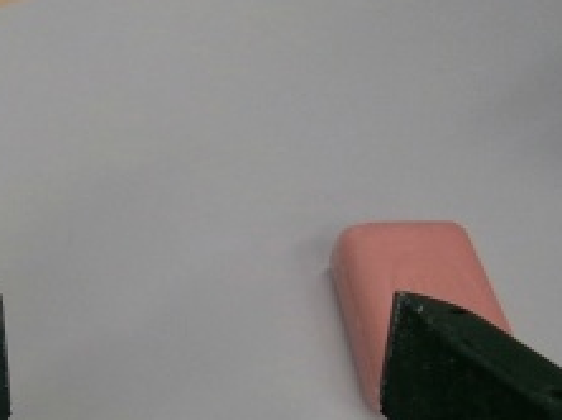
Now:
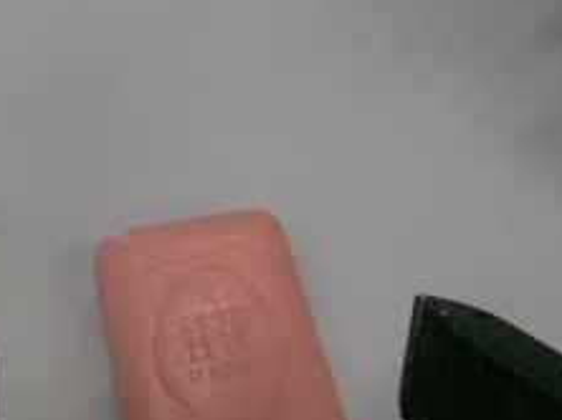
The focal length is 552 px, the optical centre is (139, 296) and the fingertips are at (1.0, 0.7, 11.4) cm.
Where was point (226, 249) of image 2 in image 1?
[433, 241]
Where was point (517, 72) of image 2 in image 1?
out of view
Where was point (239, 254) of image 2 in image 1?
[441, 246]
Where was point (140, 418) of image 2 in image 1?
[372, 350]
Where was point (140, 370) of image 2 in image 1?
[375, 315]
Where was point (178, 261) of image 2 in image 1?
[401, 245]
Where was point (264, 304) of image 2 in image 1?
[460, 278]
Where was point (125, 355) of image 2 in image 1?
[364, 304]
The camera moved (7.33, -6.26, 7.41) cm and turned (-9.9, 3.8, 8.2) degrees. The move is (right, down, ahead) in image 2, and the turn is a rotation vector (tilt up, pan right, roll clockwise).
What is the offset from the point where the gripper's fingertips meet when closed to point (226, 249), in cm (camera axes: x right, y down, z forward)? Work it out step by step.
Match in image 1: (433, 241)
Lens distortion: small
With the camera's turn undone = (433, 241) rotated by (9.9, -3.8, -8.2) degrees = (380, 106)
Disparity in x = 380 − 226 = 154 px
Pixels from centre = 380 − 139 = 241 px
Depth = (focal length × move right − pixels from centre × move ahead) / disparity = (552 × 7.33 − 241 × 7.41) / 154 = (4046.16 − 1785.81) / 154 = 2260.35 / 154 = 14.7 cm
Right of the camera = (x − centre x) × depth / focal length = (226 − 139) × 14.7 / 552 = 2.3 cm
Down from the camera = (y − centre y) × depth / focal length = (249 − 296) × 14.7 / 552 = -1.3 cm
Offset = (right, down, depth) − fingertips = (2.3, -1.3, 14.7) − (1.0, 0.7, 11.4) = (1.3, -2.0, 3.3) cm
Between the fingers? no
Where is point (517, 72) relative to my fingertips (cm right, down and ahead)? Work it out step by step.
Match in image 1: out of view, so can't triangulate
Estimated depth ≈ 20.2 cm
Right of the camera ≈ 14.0 cm
Down from the camera ≈ -8.3 cm
Offset = (right, down, depth) − fingertips = (14.0, -8.3, 20.2) − (1.0, 0.7, 11.4) = (13.0, -9.0, 8.8) cm
Between the fingers? no
